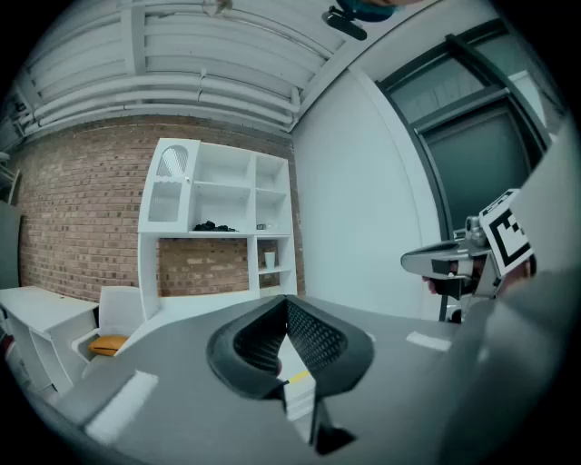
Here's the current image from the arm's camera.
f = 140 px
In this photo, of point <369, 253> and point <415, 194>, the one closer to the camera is point <415, 194>.
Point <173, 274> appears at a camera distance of 0.818 m.
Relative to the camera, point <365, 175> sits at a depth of 0.849 m.
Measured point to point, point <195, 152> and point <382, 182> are 1.234 m apart.
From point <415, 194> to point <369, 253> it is 0.461 m.
